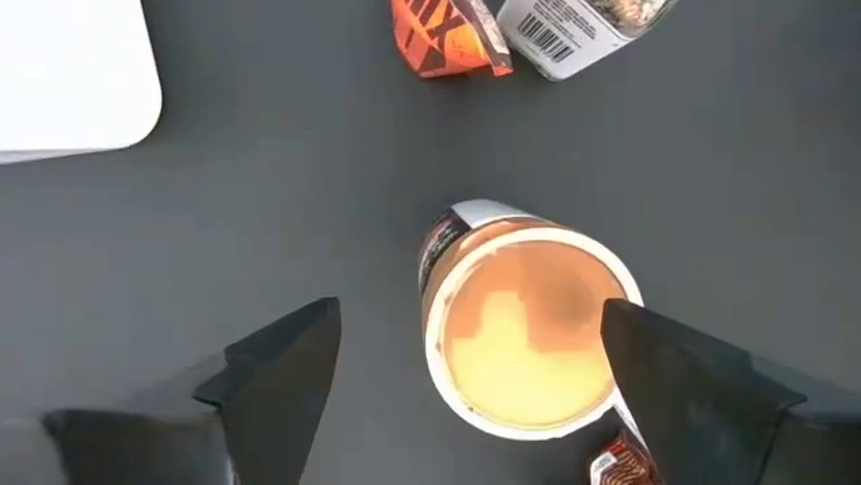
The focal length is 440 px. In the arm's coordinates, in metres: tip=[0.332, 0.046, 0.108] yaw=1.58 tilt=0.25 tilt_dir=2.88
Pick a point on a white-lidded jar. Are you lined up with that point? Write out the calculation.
White-lidded jar: pixel (521, 278)
Where the gripper would land: (473, 320)
Gap right in the image: about 0.013 m
Gap up in the image: about 0.011 m
Image right, in the arm's axes = (cos(yaw), sin(yaw)) = (cos(1.58), sin(1.58)) = (-0.009, 1.000)
Image up, in the arm's axes = (-sin(yaw), cos(yaw)) = (-1.000, -0.009)
Move = gap right * image right + gap up * image up = 0.013 * (-0.009, 1.000) + 0.011 * (-1.000, -0.009) = (-0.011, 0.013) m
Target = tip + move = (0.332, 0.046) + (-0.011, 0.013) = (0.321, 0.059) m
Length of the move = sqrt((-0.011)^2 + 0.013^2) = 0.017 m
Lined up (within 0.02 m)? 0.017 < 0.02, so yes
